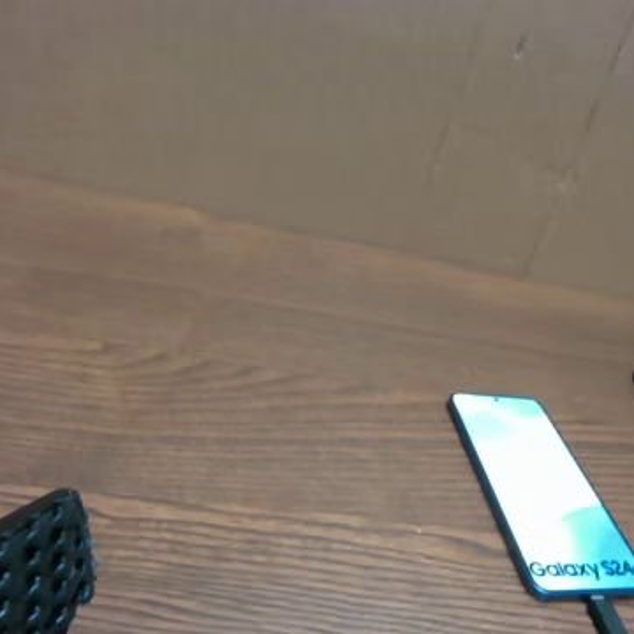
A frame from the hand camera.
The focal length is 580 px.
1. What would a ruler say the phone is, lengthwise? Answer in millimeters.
151 mm, roughly.
